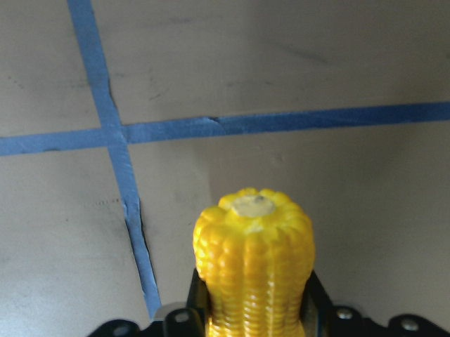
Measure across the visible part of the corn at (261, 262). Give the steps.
Physical size: about 4.7 cm
Edge pixels: (196, 262), (313, 262)
Apparent size = 313 - 196 = 117 px
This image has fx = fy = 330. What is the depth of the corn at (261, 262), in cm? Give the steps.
Depth = focal length * physical size / apparent size = 330 * 4.7 / 117 = 13.3 cm
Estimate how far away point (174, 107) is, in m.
0.16
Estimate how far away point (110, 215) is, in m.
0.18
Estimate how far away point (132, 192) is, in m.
0.18
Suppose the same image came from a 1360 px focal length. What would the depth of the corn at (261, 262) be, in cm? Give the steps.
Depth = focal length * physical size / apparent size = 1360 * 4.7 / 117 = 54.6 cm
